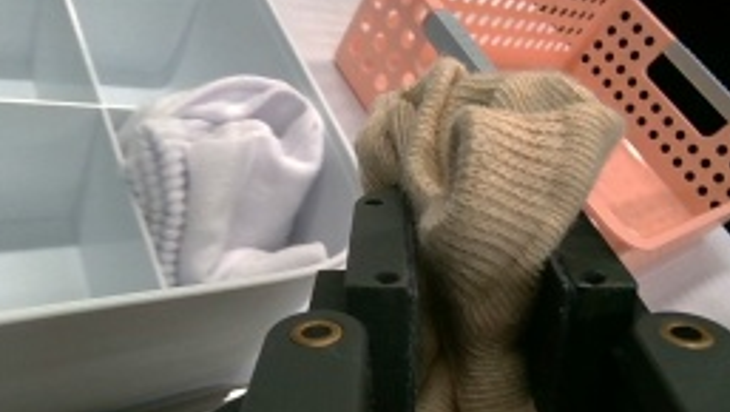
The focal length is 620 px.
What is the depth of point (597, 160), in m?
0.088
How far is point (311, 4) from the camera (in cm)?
39.9
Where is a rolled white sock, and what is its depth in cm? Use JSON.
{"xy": [220, 188], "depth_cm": 17.5}
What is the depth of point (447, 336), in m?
0.097
